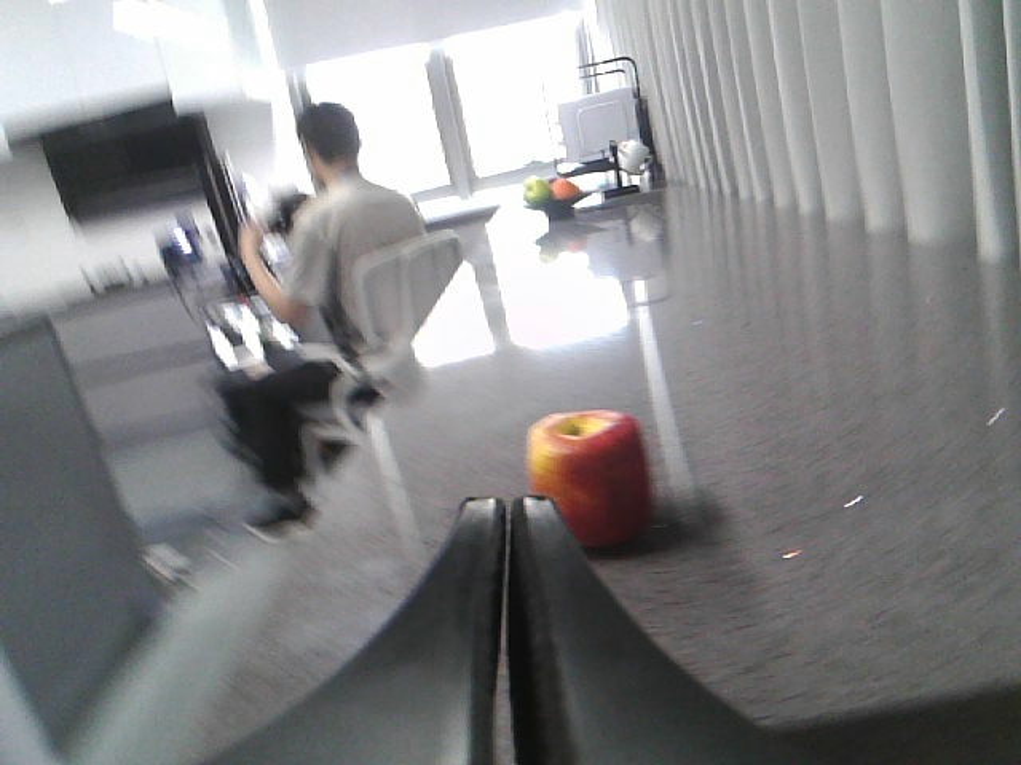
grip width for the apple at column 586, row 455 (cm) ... 6.2
